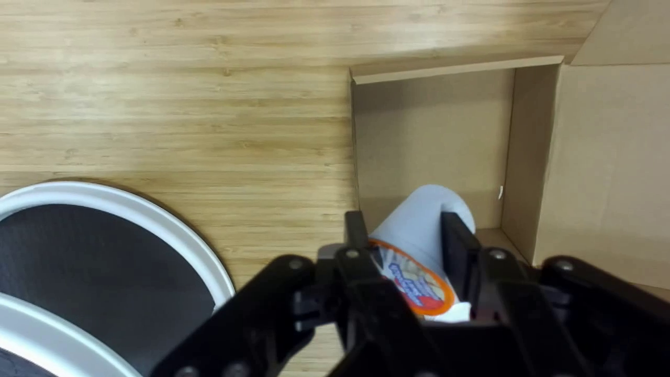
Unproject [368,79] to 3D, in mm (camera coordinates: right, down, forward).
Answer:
(23, -78, 269)

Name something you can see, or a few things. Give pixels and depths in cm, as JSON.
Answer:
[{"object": "cardboard box", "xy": [529, 156], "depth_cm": 32.3}, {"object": "white cup", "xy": [427, 209], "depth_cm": 17.7}]

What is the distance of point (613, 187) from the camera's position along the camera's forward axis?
280mm

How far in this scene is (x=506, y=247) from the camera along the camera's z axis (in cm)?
36.3

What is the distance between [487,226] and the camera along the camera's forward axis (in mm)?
394

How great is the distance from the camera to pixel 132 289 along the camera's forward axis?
0.412 meters

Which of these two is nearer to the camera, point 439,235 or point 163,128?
point 439,235

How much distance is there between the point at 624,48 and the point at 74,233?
0.483 meters

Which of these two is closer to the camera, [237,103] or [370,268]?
[370,268]

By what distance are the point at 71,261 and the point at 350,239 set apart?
38.6cm

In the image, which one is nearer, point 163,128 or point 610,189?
point 610,189

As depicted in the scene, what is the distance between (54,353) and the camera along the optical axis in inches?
9.03

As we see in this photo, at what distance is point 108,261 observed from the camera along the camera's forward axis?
397 millimetres

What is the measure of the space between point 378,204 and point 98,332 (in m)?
0.350

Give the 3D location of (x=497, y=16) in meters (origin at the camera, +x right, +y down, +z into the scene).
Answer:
(0.134, -0.144, 0.318)

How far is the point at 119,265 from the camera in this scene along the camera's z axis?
0.399 metres

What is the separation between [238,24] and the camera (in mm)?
327

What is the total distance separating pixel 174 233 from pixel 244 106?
143 mm
